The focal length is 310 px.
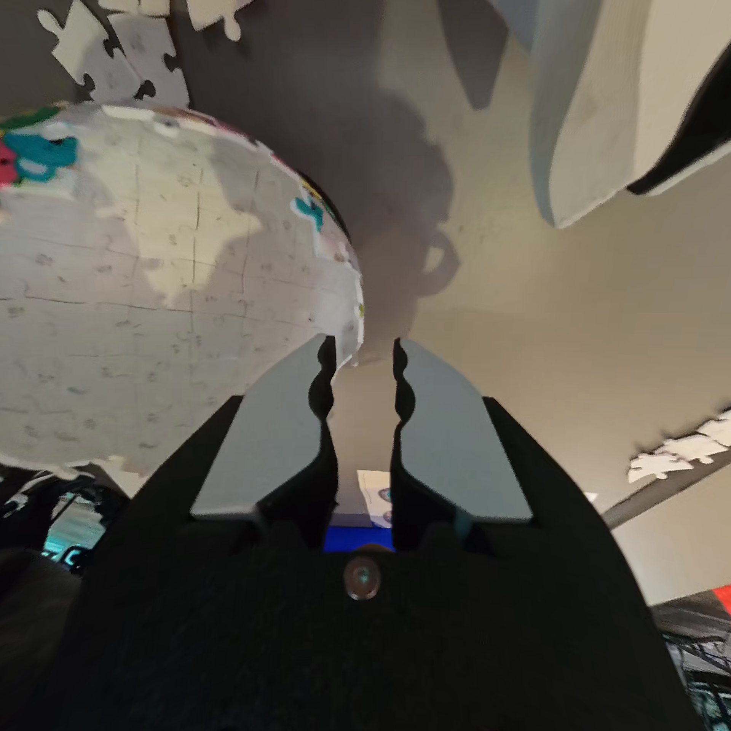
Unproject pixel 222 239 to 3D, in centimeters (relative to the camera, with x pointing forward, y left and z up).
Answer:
(15.2, 7.0, 6.2)

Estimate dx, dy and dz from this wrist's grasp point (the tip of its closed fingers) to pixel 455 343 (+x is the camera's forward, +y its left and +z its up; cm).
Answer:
(4.5, -5.6, 0.3)

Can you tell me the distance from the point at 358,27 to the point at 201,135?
0.250ft

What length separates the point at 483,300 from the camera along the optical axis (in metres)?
0.166

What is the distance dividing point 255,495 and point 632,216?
17.5 cm

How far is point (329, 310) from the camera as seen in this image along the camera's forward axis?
0.147 m

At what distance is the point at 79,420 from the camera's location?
0.119 metres

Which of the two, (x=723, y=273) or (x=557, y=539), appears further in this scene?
(x=723, y=273)

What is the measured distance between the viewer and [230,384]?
17.7 centimetres

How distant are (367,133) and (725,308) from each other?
0.608ft

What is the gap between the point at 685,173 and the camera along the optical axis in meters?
0.070

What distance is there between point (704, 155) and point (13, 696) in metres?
0.395

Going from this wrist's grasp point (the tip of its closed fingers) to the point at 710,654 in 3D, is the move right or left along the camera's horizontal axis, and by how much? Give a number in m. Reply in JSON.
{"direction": "right", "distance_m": 2.651}

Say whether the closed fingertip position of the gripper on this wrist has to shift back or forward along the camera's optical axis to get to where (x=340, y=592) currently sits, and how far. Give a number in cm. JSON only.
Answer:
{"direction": "back", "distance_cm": 9.5}

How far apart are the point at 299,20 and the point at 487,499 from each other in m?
0.165

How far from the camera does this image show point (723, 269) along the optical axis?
0.446 ft

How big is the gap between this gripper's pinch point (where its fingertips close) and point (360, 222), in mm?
61

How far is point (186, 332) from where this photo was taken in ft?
0.553

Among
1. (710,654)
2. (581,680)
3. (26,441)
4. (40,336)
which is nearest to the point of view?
(581,680)

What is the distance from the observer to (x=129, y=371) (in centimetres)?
14.7

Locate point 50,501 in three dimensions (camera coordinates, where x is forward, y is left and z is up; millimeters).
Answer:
(2099, 2154, -929)

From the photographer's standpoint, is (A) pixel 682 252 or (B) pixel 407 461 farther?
(A) pixel 682 252

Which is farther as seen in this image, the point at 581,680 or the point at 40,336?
the point at 40,336

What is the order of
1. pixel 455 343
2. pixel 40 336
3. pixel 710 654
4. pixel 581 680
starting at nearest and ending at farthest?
pixel 581 680 → pixel 40 336 → pixel 455 343 → pixel 710 654

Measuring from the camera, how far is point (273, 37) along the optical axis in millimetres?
113

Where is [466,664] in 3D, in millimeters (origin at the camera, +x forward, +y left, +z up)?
(41, -13, -40)

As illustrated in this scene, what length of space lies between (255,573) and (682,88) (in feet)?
0.322
